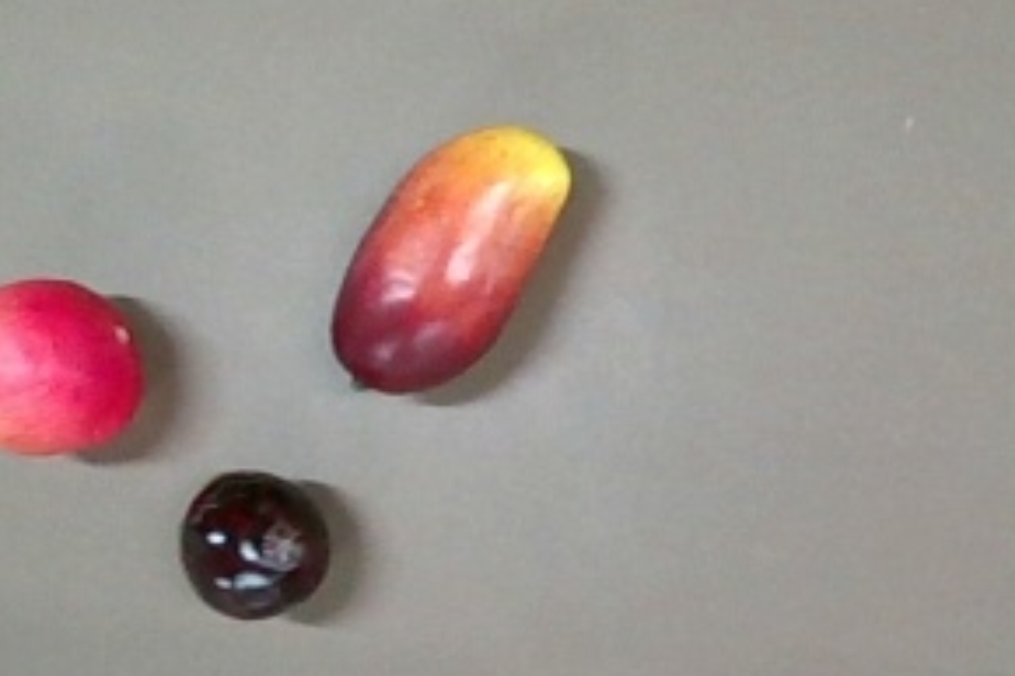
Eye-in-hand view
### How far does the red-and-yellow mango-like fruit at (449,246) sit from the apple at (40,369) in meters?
0.18

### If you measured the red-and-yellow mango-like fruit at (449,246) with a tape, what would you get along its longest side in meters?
0.12

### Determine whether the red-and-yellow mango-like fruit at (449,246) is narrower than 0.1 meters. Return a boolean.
true

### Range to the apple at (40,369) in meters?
0.55

